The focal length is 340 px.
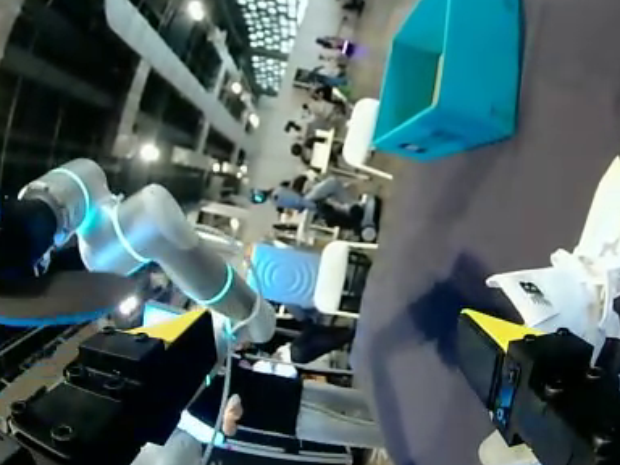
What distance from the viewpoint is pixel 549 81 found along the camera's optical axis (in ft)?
1.123

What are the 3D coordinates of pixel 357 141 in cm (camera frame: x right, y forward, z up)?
(28.9, 200.9, 55.6)

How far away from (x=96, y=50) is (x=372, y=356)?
5.327 metres

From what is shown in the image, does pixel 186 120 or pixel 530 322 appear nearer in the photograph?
pixel 530 322

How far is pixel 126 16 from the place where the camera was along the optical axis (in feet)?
13.094

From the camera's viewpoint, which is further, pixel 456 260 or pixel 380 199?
pixel 380 199

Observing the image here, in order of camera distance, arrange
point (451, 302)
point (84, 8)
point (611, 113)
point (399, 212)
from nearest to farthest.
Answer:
point (611, 113) < point (451, 302) < point (399, 212) < point (84, 8)

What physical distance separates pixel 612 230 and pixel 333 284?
182.5 centimetres

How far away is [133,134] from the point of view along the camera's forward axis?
5421 millimetres

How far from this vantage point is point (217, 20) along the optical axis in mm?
6040

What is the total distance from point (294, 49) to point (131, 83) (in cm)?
324.2

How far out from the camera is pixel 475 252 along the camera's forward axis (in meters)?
0.494

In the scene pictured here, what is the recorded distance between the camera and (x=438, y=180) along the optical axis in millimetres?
678

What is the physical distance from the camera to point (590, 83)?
0.265 m

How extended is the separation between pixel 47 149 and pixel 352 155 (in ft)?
14.044

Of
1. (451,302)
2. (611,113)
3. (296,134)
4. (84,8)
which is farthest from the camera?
(296,134)

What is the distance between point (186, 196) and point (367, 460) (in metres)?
6.024

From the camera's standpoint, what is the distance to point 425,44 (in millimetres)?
719

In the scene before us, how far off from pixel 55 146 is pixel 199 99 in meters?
3.540

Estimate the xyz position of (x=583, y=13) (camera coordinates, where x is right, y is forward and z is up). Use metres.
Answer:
(0.348, 0.257, 0.269)

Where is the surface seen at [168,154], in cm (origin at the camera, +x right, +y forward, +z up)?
(-295.6, 649.3, 154.5)

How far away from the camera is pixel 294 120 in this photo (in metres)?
6.278
